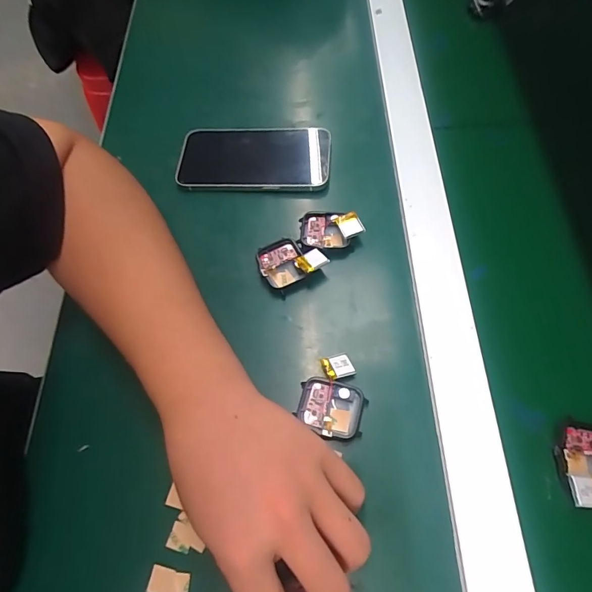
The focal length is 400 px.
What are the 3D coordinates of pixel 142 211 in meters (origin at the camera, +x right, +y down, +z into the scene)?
(-0.119, -0.065, 0.307)

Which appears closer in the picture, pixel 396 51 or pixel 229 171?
pixel 229 171

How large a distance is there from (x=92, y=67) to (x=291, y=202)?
96.1 centimetres

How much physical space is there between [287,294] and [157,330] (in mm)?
111

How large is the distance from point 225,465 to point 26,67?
1.410 meters

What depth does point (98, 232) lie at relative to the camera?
27.6cm

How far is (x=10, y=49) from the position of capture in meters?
1.118

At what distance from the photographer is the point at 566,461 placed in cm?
25.5

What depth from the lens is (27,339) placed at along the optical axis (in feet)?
3.353

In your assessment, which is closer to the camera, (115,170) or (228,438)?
(228,438)

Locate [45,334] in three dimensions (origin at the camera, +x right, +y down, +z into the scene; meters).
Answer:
(-0.657, 0.101, 1.040)

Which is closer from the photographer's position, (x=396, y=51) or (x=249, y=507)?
(x=249, y=507)

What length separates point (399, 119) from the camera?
0.686 metres

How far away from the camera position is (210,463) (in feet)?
0.694

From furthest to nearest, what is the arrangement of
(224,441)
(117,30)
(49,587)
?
(117,30)
(49,587)
(224,441)

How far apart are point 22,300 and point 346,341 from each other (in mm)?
1002

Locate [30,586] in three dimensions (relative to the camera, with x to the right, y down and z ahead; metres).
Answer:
(-0.173, 0.189, 0.258)

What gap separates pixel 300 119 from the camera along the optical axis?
0.410m

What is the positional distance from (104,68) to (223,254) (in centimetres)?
93.6

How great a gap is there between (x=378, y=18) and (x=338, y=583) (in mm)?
556

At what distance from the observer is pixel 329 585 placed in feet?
0.641

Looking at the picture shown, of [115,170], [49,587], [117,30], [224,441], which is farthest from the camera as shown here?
[117,30]

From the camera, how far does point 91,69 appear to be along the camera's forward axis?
1.025m
